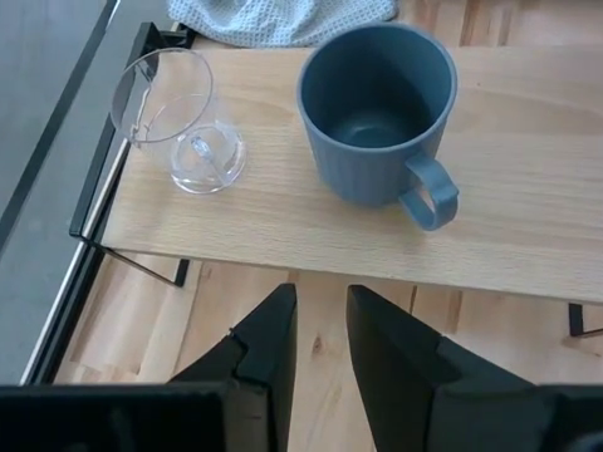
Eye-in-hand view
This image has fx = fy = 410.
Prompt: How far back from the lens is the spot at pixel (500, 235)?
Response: roughly 274 mm

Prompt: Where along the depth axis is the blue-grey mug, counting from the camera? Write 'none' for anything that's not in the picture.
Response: roughly 301 mm

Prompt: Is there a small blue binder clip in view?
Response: nope

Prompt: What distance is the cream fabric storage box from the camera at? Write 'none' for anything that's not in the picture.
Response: none

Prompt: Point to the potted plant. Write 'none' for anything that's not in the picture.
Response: none

